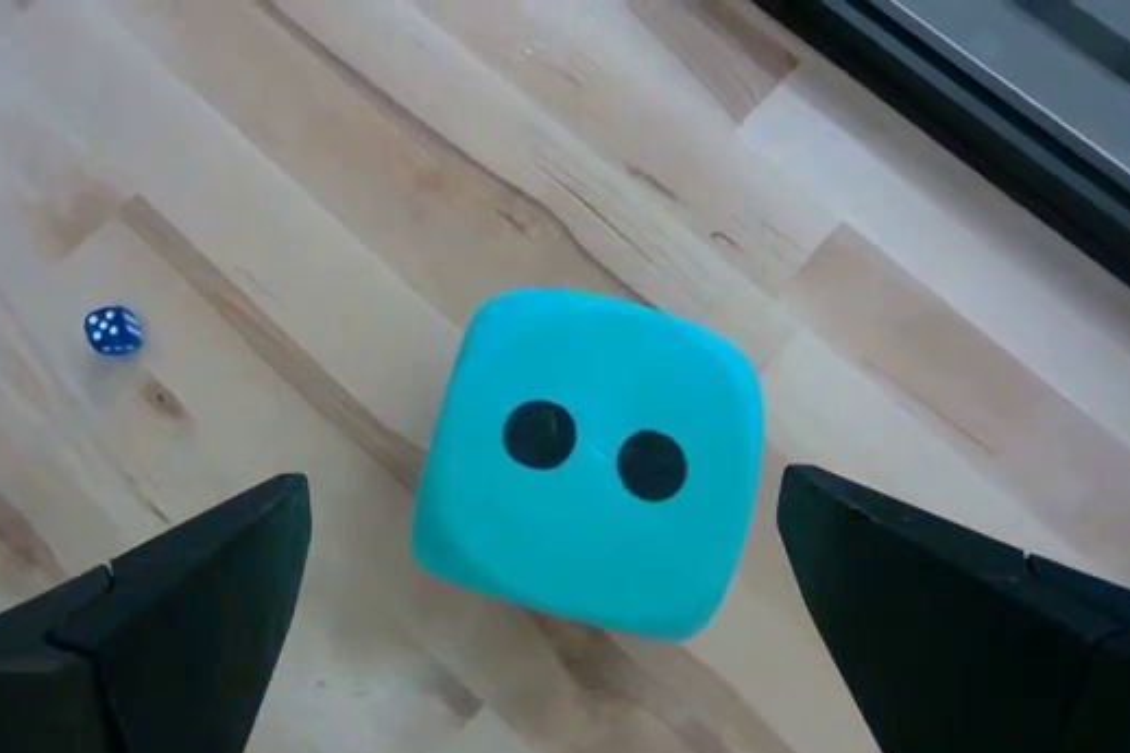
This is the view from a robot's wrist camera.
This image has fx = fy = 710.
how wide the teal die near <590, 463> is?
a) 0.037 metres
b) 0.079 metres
b) 0.079 metres
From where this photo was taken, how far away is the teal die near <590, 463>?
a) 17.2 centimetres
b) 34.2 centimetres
a) 17.2 centimetres
